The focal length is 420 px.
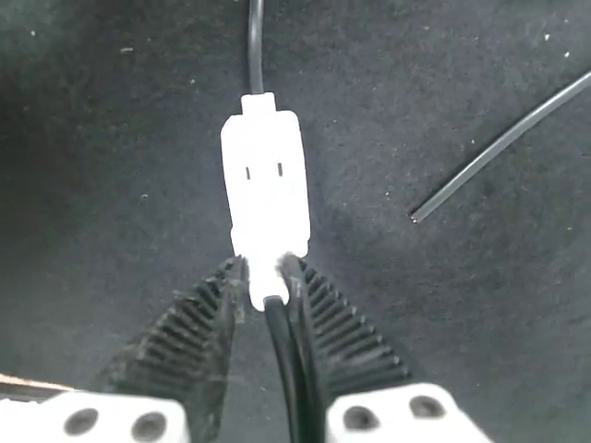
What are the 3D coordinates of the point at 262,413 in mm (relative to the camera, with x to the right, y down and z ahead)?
(-14, 104, 221)

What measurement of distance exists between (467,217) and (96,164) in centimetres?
15.4

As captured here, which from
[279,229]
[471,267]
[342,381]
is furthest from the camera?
[471,267]

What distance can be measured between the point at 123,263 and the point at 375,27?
0.458 ft

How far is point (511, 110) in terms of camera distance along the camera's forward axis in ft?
0.527

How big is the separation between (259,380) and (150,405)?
0.479ft

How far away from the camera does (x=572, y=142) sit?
0.166 m

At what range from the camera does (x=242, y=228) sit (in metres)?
0.142

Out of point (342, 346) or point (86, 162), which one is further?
point (86, 162)

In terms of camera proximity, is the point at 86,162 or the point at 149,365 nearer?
the point at 149,365

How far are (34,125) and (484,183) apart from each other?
0.178m

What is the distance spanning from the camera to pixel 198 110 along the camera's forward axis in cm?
15.8

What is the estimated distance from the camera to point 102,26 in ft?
0.480

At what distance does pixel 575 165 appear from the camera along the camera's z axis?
17.0 cm

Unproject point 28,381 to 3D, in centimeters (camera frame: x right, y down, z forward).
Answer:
(-13.1, 8.3, 21.0)

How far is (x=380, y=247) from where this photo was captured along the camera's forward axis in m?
0.183

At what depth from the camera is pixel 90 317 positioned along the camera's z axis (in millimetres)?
195

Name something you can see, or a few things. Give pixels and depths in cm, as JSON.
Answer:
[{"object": "white plug", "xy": [265, 285], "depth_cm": 12.8}, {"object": "white socket block", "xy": [263, 180], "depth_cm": 14.3}]
